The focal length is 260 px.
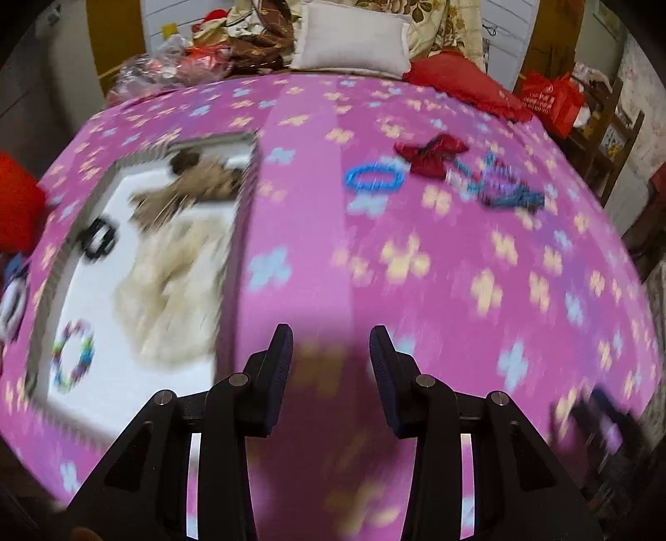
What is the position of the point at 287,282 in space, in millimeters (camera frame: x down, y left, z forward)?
(8, 33, 202)

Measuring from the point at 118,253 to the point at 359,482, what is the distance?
0.300 meters

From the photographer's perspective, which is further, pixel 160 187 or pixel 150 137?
pixel 150 137

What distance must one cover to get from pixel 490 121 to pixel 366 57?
455mm

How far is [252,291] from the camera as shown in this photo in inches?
7.68

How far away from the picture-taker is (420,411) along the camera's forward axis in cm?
6.4

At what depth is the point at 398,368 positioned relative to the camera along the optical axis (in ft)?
0.275

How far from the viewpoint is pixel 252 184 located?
0.799 ft

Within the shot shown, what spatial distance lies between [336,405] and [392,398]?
99 mm

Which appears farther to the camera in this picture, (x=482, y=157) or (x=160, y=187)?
(x=482, y=157)

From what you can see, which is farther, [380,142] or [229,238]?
[380,142]

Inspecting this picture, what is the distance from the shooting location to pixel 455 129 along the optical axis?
39.1 cm

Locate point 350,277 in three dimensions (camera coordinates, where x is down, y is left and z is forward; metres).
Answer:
(0.004, -0.017, 0.207)

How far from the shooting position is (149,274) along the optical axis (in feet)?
0.518

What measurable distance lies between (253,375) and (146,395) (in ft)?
0.442

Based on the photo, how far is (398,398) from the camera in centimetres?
6.9

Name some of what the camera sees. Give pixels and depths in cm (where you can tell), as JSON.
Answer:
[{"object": "black bead ring", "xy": [98, 241]}, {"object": "cream scrunchie", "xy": [175, 283], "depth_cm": 16.1}, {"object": "striped-rim box", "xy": [243, 233]}, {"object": "multicolour bead bracelet", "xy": [73, 358]}, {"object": "red bag", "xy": [16, 204]}, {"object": "tan bow", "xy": [195, 183], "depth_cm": 20.9}]

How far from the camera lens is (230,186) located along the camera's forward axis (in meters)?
0.216
